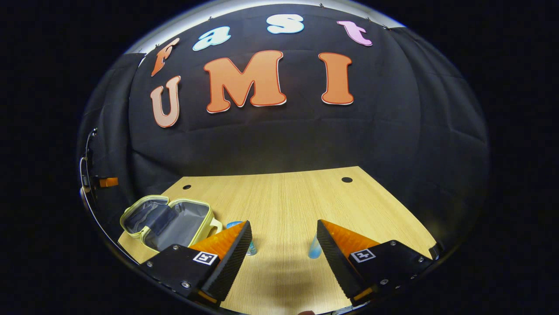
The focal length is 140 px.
Question: how much further back is the surface at (337,67) compared to the surface at (210,220)
I need it in millimetres. A rough figure will do.
Answer: 89 mm

Question: What's the distance to the surface at (182,93) from the camera position? I need it in millimetres. A rough figure will do.
Answer: 463 mm

Question: Depth estimate for the surface at (245,106), please. I need it in millimetres. A rough figure will do.
Answer: 530 mm

Question: Guess how far the surface at (192,92) is from the lens. I need it in millimetres. A rough figure will do.
Answer: 469 mm

Question: How far from the surface at (212,122) is the surface at (210,220)? I need it in millimetres. A rough figure will do.
Answer: 464 mm

Question: Please tell me the depth of the surface at (212,122) as seen from the camera. I need it in millimetres. A rough figure will do.
Answer: 560 mm

Question: Range to the surface at (263,142)? I need it in millimetres. A rough figure will do.
Answer: 621 mm

Question: From the surface at (182,93), how far is the surface at (245,106)? I need it in millimetres. A rough figure will do.
Answer: 340 mm

